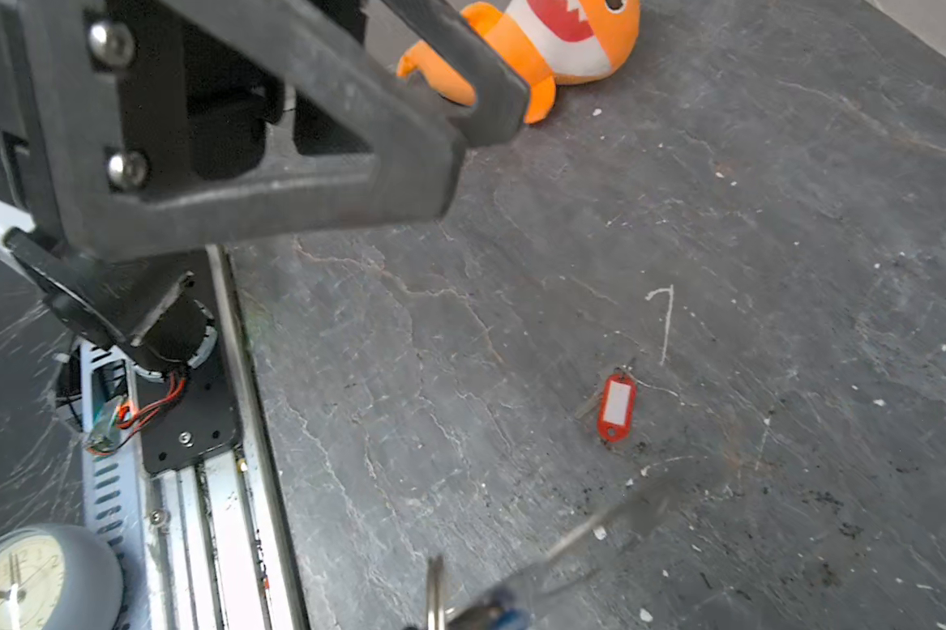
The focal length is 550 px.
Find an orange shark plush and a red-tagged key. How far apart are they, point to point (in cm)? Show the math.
Orange shark plush: pixel (565, 32), depth ≈ 49.3 cm
Red-tagged key: pixel (614, 424), depth ≈ 38.4 cm
Offset across the image ≈ 31.7 cm
Depth offset = 49.3 - 38.4 = 10.9 cm
Total distance = sqrt(offset across the image^2 + depth offset^2) = sqrt(31.7^2 + 10.9^2) = 33.5 cm
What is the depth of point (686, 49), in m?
0.57
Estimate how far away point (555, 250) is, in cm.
46.4
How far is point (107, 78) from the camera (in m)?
0.10
